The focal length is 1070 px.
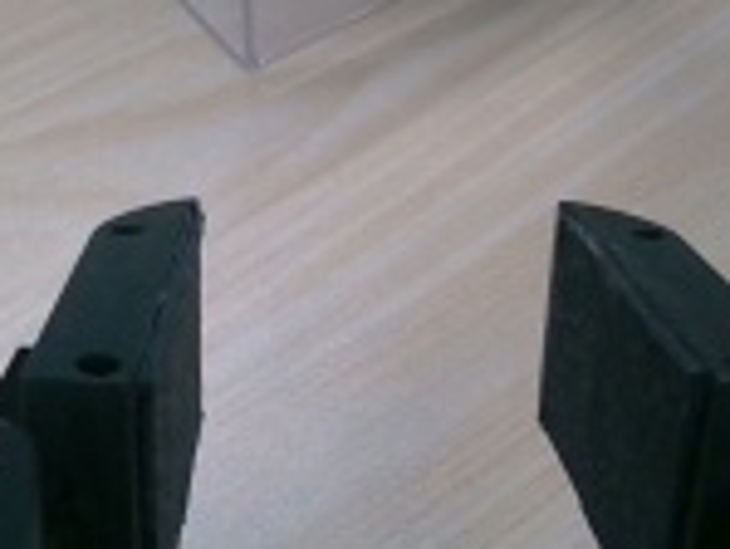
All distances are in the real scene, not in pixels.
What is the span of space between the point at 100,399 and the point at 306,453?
0.09 m

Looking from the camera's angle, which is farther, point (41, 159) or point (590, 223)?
point (41, 159)

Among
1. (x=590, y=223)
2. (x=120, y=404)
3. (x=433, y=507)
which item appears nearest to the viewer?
(x=120, y=404)

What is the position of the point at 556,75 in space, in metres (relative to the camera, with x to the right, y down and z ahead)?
(0.038, -0.040, 0.218)

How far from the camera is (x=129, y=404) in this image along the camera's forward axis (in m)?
0.08

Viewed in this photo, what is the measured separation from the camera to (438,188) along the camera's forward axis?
199 mm

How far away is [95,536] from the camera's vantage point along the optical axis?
80 mm

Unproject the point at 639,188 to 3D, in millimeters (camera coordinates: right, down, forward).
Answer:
(51, -16, 202)

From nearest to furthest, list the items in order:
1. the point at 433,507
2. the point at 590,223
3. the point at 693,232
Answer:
the point at 590,223 < the point at 433,507 < the point at 693,232

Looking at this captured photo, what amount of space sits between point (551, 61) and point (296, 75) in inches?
2.06

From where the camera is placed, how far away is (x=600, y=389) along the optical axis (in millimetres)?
99

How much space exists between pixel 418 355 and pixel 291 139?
0.05 metres

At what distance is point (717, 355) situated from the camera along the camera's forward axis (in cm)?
8.1

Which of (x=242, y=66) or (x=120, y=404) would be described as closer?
(x=120, y=404)

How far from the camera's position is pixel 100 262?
97 mm

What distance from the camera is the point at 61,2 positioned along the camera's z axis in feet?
0.74

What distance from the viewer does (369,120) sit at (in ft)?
0.68

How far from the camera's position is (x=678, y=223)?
198 millimetres

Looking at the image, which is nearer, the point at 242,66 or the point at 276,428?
the point at 276,428

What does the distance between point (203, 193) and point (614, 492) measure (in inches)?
4.67

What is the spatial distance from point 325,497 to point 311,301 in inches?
1.44

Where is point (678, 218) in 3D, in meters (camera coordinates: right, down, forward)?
(0.057, -0.010, 0.198)

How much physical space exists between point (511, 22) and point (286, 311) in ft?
0.29
